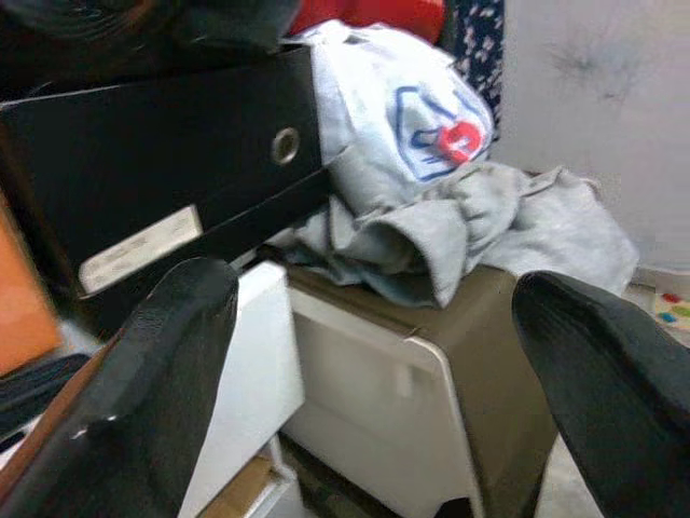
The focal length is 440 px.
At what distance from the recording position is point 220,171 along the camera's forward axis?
0.27m

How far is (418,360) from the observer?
0.951 ft

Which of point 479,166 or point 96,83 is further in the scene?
point 479,166

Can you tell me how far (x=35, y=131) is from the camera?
181 millimetres

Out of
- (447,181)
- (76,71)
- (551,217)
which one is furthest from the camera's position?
(551,217)

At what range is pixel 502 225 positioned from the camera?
1.119 feet

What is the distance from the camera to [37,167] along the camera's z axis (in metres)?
0.19

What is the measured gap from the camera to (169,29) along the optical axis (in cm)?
20.0

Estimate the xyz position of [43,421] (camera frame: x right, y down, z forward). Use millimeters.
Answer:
(-38, 20, 55)

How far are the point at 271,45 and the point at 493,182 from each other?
203mm

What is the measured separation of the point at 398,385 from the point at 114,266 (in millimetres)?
202

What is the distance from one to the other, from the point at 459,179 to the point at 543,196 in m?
0.15

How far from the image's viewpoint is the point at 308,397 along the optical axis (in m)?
0.43

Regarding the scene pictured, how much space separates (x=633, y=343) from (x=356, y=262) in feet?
0.87

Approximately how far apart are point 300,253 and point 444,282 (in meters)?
0.13

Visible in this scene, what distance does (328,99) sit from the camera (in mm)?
396

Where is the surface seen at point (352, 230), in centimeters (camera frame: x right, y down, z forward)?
(0.5, -2.2, 34.4)

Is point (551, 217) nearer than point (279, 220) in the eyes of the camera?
No

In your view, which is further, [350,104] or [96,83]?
[350,104]

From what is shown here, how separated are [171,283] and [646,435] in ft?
0.26

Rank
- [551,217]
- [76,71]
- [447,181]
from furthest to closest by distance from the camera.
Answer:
[551,217] → [447,181] → [76,71]

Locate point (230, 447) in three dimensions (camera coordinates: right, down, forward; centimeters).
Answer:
(-8.9, 14.5, 33.8)

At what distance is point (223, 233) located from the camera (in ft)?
0.92
